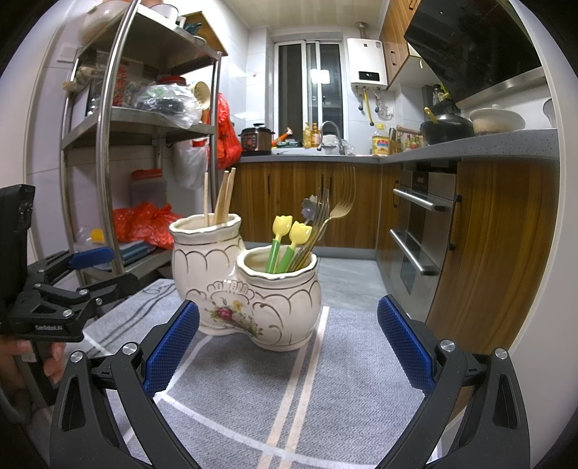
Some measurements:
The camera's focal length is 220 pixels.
### Could you estimate how far the spot at [233, 130] is from the camera?
Options: 5 ft | 9 ft | 2 ft | 16 ft
5 ft

### Q: distance between the spot at [233, 130] and the spot at [297, 62]?
Options: 2 ft | 4 ft
4 ft

### How far off is the spot at [221, 146] from whoever took this picture?
Options: 4 ft | 2 ft
4 ft

### Guess how far the spot at [297, 62] is from the lens.
Options: 13 ft | 26 ft | 54 ft | 6 ft
6 ft

### Which is nearer to us in this shot, the spot at [382, 120] or the spot at [108, 298]?
Options: the spot at [108, 298] | the spot at [382, 120]
the spot at [108, 298]

### Next, the distance between the spot at [221, 146] and the spot at [382, 120].
Options: 7 ft | 5 ft
5 ft

### Where along the depth axis is the spot at [335, 159], counting from the camera?
Options: 9 ft | 5 ft
5 ft

